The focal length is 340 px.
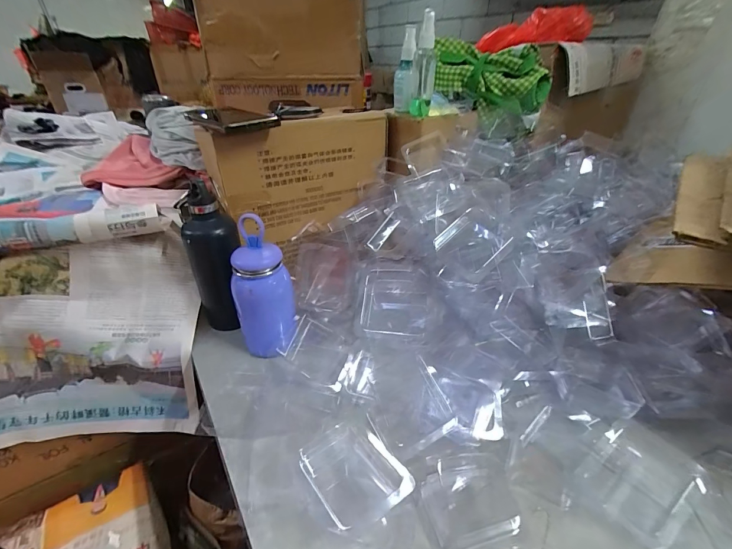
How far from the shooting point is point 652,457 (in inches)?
13.91

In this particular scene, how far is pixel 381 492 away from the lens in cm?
32.1

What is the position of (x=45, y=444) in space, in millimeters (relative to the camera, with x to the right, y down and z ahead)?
(-529, 282, 559)

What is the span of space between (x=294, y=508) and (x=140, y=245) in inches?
16.32

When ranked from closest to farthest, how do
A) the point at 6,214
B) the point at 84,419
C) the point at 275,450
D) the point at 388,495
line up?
the point at 388,495 < the point at 275,450 < the point at 6,214 < the point at 84,419

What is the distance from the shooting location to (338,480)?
33.1cm

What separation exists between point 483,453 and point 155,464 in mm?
676

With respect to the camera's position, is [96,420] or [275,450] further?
[96,420]

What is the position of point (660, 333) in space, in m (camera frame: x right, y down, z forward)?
(0.389, 0.077, 0.445)

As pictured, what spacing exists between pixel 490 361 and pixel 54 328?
22.81 inches

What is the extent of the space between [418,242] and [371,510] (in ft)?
1.070

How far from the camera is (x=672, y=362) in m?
0.422

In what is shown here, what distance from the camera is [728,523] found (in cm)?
30.4

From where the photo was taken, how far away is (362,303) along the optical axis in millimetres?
462

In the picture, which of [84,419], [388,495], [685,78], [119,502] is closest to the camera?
[388,495]

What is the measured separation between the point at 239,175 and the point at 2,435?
48.6 cm

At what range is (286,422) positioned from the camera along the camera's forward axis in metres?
0.385

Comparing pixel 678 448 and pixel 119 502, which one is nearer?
pixel 678 448

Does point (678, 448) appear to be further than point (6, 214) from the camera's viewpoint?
No

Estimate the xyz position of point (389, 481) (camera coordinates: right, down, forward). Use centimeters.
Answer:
(2.3, 20.1, 32.8)

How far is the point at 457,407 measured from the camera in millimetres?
386

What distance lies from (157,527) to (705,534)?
0.698 metres

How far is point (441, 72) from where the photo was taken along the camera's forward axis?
610 millimetres
